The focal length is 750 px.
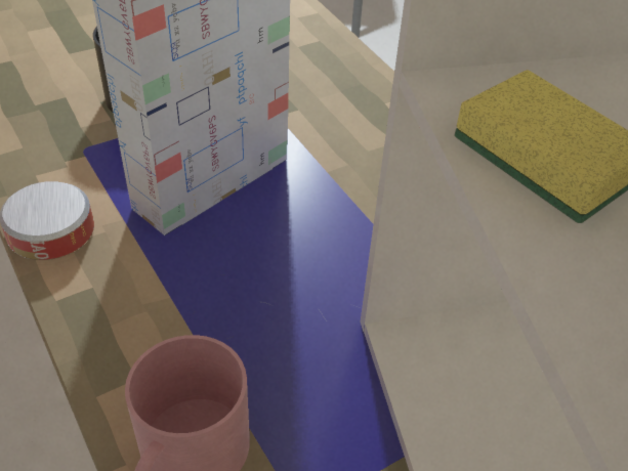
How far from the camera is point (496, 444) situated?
2.019 ft

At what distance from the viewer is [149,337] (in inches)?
27.37

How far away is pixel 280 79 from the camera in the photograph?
786mm

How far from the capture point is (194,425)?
63.0 centimetres

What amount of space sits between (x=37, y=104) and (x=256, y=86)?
323 millimetres

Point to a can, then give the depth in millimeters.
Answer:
[47,220], 745 millimeters

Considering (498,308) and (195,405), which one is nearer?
(195,405)

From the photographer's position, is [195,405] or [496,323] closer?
[195,405]

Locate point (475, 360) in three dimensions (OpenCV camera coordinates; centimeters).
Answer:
(14.8, 11.5, 67.4)

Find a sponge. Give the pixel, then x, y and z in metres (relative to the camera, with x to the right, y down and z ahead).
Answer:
(553, 144), at (0.133, -0.051, 0.409)

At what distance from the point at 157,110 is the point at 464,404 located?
37.7cm

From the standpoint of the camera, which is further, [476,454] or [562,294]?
[476,454]

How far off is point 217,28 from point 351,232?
253 millimetres

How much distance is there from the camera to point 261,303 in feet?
2.384

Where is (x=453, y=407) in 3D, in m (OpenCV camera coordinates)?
(0.120, 0.148, 0.639)

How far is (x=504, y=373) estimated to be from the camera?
2.182 ft

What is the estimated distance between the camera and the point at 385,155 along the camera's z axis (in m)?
0.559

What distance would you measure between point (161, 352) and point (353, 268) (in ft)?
0.805

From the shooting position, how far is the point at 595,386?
0.330m
